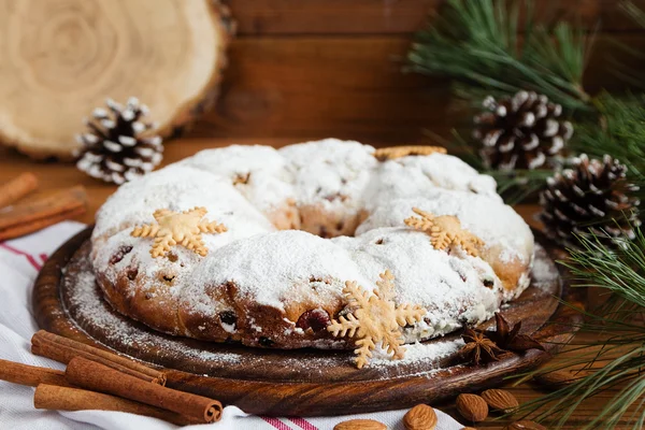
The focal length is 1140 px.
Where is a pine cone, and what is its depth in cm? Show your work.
Location: (520, 132)
Endpoints: (473, 135), (572, 128)
Apparent size = sqrt((572 - 473)^2 + (135 - 128)^2) = 99 px
Real size: about 6.8 cm
Depth = focal length * real size / apparent size = 1140 * 6.8 / 99 = 78.3 cm
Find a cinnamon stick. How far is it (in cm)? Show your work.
Location: (100, 403)
Endpoints: (36, 392), (199, 420)
Apparent size = sqrt((199 - 36)^2 + (420 - 392)^2) = 165 px
Real size: about 7.5 cm
Depth = focal length * real size / apparent size = 1140 * 7.5 / 165 = 51.8 cm
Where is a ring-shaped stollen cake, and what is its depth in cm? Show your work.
Location: (307, 242)
Endpoints: (95, 252), (530, 235)
Apparent size = sqrt((530 - 95)^2 + (252 - 235)^2) = 435 px
Real size: about 22.3 cm
Depth = focal length * real size / apparent size = 1140 * 22.3 / 435 = 58.4 cm
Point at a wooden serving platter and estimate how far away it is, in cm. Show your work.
Location: (296, 370)
Endpoints: (38, 323), (567, 340)
Apparent size = sqrt((567 - 38)^2 + (340 - 323)^2) = 529 px
Real size: about 24.9 cm
Depth = focal length * real size / apparent size = 1140 * 24.9 / 529 = 53.7 cm
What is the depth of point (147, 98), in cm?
86.6
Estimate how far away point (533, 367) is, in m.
0.552
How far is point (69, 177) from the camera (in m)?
0.843
